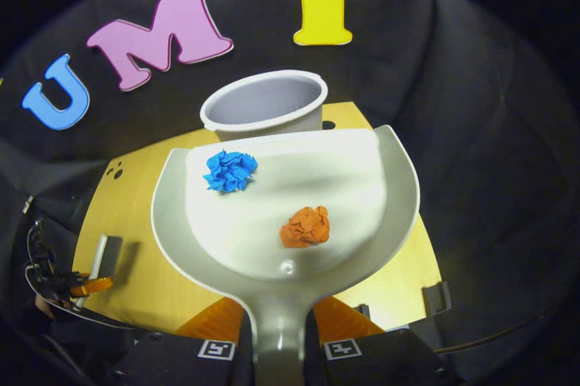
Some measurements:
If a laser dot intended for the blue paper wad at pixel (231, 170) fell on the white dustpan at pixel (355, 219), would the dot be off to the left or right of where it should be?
right
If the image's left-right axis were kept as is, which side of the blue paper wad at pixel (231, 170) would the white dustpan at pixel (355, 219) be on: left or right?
right
